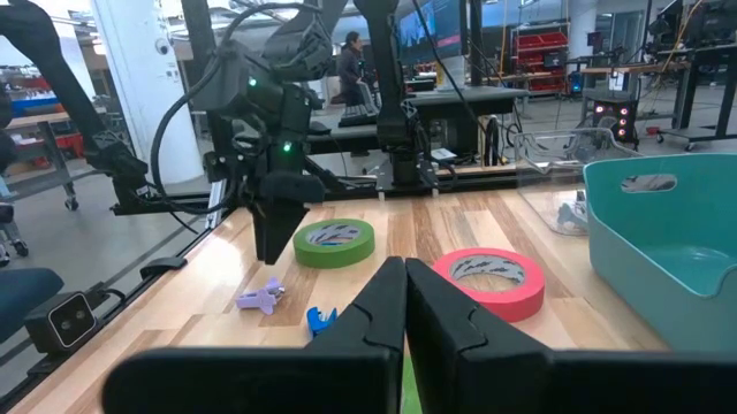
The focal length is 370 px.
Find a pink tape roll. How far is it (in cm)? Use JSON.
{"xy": [515, 304], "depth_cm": 36.0}
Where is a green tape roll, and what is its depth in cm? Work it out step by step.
Location: (334, 243)
Opposite edges: (295, 250), (374, 236)
Span in pixels = √((374 − 295)² + (250 − 236)²) = 80 px
Physical span ≈ 11.2 cm
Depth = focal length × physical span ÷ span in pixels = 370 × 11.2 ÷ 80 = 51.8 cm
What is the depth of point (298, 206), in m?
0.417
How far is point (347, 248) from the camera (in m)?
0.505
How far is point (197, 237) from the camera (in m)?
0.649
